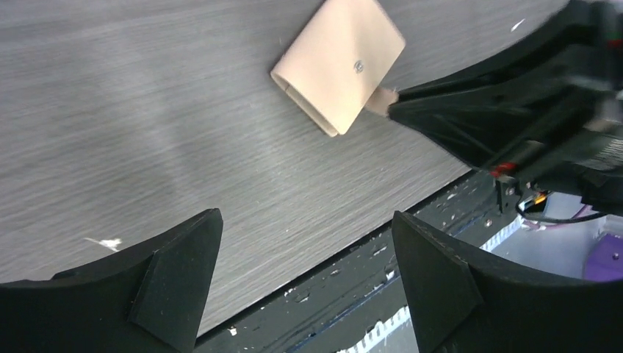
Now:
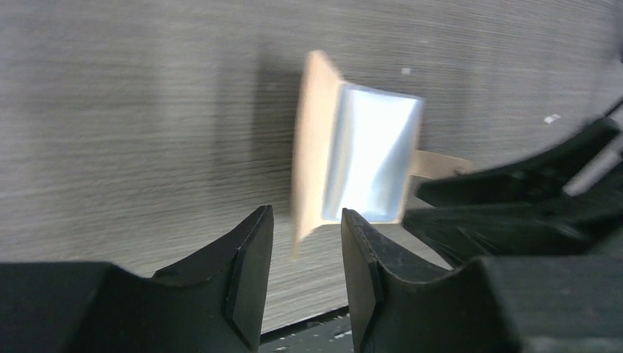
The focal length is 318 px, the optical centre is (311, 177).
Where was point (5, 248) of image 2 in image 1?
[131, 243]
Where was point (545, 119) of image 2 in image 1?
[513, 27]
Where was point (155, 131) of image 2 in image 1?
[201, 132]
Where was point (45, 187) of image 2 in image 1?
[141, 194]
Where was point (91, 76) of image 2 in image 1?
[146, 104]
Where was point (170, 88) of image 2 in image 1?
[202, 96]
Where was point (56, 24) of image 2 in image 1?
[112, 73]
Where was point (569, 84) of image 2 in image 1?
out of view
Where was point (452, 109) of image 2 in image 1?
[425, 43]
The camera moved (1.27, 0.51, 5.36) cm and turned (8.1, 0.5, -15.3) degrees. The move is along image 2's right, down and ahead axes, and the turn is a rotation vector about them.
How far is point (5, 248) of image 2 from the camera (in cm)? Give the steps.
Same point in image 1: (131, 243)
Lens distortion: small
Without the rotation = (131, 243) rotated by (-8.1, -0.5, 15.3) degrees = (104, 239)
Parallax in x = 104 - 5 = 99 px
Pixels from centre = 104 - 311 = -207 px
Depth = (focal length * move right - pixels from centre * move ahead) / parallax = (318 * 1.27 - (-207) * 5.36) / 99 = (403.86 - (-1109.52)) / 99 = 1513.38 / 99 = 15.3 cm
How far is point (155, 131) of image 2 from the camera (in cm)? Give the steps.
Same point in image 1: (201, 132)
Lens distortion: small
Without the rotation = (201, 132) rotated by (-8.1, -0.5, 15.3) degrees = (209, 149)
Parallax in x = 209 - 155 = 54 px
Pixels from centre = 209 - 311 = -102 px
Depth = (focal length * move right - pixels from centre * move ahead) / parallax = (318 * 1.27 - (-102) * 5.36) / 54 = (403.86 - (-546.72)) / 54 = 950.58 / 54 = 17.6 cm
